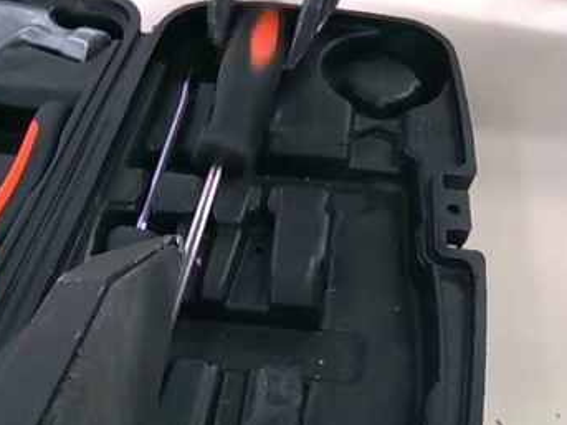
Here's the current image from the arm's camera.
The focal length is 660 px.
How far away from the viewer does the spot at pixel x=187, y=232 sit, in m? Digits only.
0.238
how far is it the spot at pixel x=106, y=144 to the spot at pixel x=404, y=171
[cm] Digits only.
11.5
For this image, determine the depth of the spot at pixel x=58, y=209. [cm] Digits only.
23.9
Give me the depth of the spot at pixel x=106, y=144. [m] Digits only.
0.256
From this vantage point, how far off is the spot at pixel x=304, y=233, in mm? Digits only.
233
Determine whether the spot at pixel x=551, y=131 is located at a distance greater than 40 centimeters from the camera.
Nope
